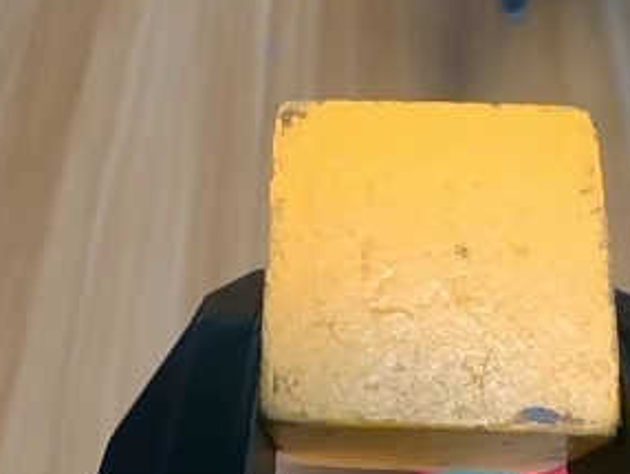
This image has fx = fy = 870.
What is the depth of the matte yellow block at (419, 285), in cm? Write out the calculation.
True span ~ 3.9 cm
Opposite edges: (266, 283), (614, 289)
Span in the image = sqrt((614 - 266)**2 + (289 - 283)**2) = 348 px
Distance from the camera = focal length * true span / span in the image = 870 * 3.9 / 348 = 9.8 cm
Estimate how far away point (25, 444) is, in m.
0.29
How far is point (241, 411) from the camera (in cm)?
8.8
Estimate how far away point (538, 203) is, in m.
0.10
